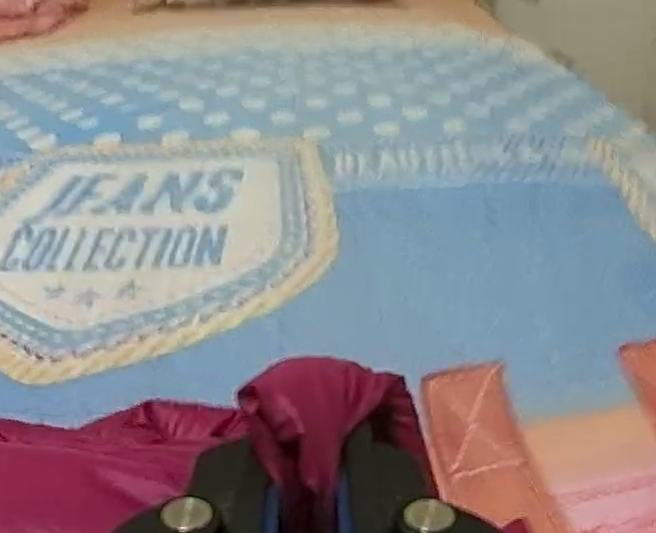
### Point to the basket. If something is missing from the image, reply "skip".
skip

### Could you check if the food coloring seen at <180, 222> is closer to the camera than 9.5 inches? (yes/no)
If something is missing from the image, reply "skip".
skip

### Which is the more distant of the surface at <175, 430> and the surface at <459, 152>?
The surface at <459, 152>

